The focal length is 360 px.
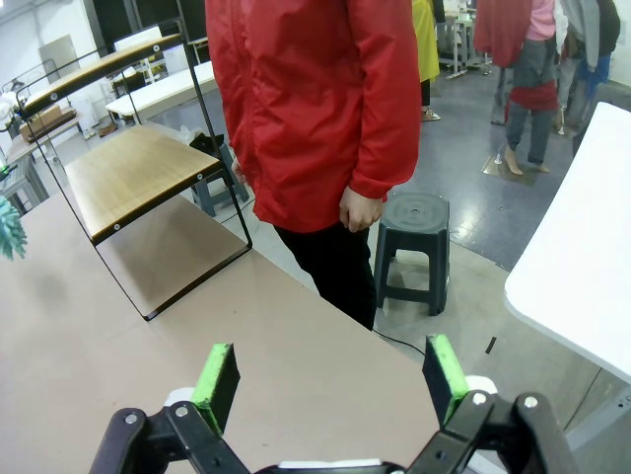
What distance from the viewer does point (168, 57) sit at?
4170mm

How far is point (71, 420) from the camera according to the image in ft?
1.18

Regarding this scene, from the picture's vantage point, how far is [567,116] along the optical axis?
2458 millimetres

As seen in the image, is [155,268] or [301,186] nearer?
[155,268]

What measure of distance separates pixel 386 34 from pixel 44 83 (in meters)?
5.52

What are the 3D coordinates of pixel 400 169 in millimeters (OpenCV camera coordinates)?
(143, -129, 576)

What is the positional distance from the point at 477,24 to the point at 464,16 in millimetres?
2278

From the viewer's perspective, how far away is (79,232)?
28.26 inches

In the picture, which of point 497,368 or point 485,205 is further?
point 485,205

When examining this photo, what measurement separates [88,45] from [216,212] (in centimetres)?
458.4

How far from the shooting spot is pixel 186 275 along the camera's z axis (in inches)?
21.54

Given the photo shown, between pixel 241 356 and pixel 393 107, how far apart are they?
16.56 inches

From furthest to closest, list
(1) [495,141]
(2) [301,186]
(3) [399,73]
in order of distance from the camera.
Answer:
(1) [495,141]
(2) [301,186]
(3) [399,73]

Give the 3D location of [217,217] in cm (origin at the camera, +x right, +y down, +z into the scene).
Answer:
(-64.7, -18.6, 227.9)

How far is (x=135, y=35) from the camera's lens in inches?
163.52

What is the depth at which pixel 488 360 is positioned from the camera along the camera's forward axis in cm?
117.9

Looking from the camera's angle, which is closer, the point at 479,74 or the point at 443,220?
the point at 443,220

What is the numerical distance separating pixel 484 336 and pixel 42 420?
1395 mm

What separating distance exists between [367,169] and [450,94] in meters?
3.56

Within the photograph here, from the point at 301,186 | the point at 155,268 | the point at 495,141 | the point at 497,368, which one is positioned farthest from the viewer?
the point at 495,141

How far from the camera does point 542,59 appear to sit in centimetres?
159.0

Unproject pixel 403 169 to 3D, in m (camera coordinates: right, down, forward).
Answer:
(0.149, -0.129, 0.579)

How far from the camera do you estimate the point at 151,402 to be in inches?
14.89
